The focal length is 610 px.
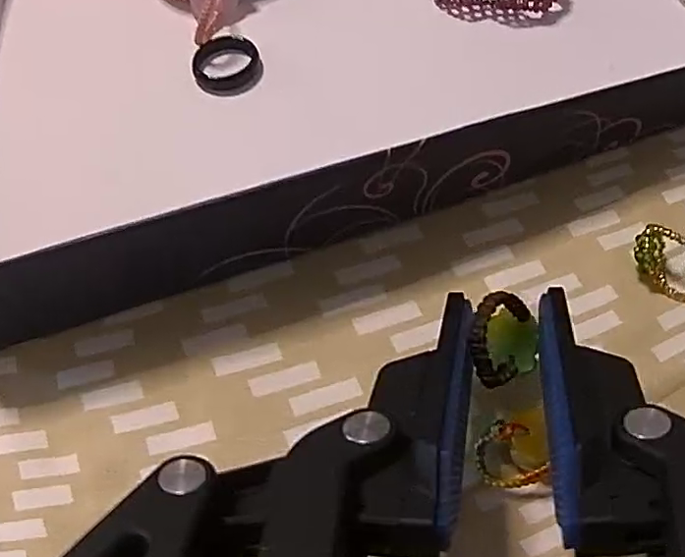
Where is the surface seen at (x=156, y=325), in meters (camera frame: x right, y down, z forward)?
(-0.046, 0.013, 0.144)

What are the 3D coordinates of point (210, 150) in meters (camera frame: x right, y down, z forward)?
(-0.039, -0.035, 0.169)

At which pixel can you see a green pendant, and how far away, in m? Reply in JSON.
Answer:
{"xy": [511, 338], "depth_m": 0.127}

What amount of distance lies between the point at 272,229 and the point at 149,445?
58mm

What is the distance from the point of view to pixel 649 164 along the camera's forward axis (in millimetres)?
166

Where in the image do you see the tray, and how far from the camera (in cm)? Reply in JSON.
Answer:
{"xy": [339, 200], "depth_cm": 13.8}

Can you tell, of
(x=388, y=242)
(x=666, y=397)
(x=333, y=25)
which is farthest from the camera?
(x=333, y=25)

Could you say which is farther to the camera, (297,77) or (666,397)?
(297,77)

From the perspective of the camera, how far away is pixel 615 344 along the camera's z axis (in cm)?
13.8

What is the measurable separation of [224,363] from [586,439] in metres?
0.085

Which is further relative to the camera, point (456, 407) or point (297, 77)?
point (297, 77)

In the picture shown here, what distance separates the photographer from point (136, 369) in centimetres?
13.8

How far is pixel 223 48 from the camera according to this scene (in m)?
0.189

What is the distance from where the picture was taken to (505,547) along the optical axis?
116 mm

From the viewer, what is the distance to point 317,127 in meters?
0.174

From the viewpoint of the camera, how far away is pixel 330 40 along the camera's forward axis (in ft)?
0.632

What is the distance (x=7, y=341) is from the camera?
137mm

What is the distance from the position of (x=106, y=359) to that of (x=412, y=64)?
129 millimetres
